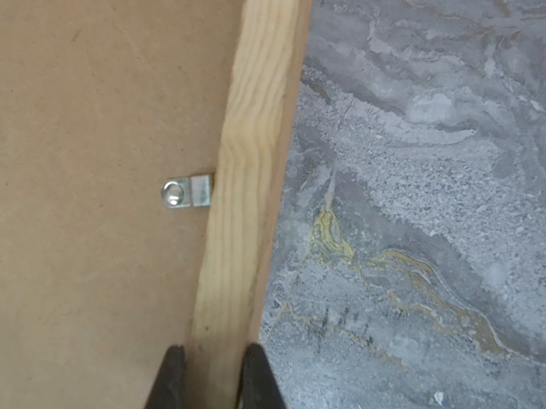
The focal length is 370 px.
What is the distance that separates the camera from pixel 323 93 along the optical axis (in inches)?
8.29

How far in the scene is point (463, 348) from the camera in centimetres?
23.6

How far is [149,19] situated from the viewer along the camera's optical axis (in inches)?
3.89

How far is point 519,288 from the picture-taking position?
9.21 inches

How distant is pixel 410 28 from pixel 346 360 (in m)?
0.178

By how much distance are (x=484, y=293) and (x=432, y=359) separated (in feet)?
0.147

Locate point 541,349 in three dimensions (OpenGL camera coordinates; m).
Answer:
(0.142, -0.071, -0.239)

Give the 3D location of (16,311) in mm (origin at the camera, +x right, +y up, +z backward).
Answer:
(-85, -34, -115)

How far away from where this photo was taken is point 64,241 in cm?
11.0

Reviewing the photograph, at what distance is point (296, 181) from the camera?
0.216 m

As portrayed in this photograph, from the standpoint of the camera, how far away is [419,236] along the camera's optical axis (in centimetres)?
22.6

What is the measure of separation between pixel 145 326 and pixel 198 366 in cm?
3.4

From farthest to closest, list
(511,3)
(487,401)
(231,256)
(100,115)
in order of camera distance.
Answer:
(487,401)
(511,3)
(100,115)
(231,256)

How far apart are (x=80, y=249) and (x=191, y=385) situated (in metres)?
0.057

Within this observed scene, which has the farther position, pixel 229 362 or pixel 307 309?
pixel 307 309

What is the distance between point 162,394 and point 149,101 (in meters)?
0.070

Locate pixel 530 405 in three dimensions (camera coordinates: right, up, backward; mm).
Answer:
(136, -100, -243)

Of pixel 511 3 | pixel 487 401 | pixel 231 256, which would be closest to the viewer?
pixel 231 256

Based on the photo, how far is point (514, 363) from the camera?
0.785 feet

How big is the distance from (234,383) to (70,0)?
110 mm

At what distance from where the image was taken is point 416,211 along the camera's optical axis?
224 millimetres

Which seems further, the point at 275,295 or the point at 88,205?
the point at 275,295

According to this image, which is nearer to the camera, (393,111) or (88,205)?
(88,205)
